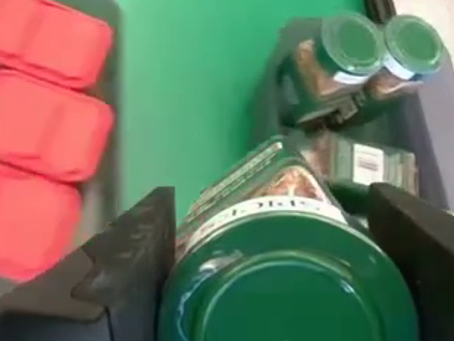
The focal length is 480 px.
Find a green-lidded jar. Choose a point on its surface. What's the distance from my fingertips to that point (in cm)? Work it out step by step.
Where the fingertips would meet: pixel (268, 215), depth ≈ 10.9 cm
Green-lidded jar: pixel (287, 318), depth ≈ 7.8 cm
Ahead = object depth − fingertip depth = 7.8 − 10.9 = -3.1 cm
Right of the fingertips ≈ 0.0 cm
Down from the fingertips ≈ 1.2 cm
Distance = √(ahead² + right² + down²) = √((-3.1)² + 0.0² + 1.2²) = 3.3 cm
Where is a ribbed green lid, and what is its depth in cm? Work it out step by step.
Position in the image: (415, 40)
Edges: (390, 19), (439, 68)
Size in the image = √((439 − 390)² + (68 − 19)²) = 69 px
Actual size ≈ 4.6 cm
Depth = focal length × actual size ÷ size in the image = 480 × 4.6 ÷ 69 = 32.0 cm
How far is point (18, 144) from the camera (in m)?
0.258
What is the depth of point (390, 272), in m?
0.081
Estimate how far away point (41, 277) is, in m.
0.066
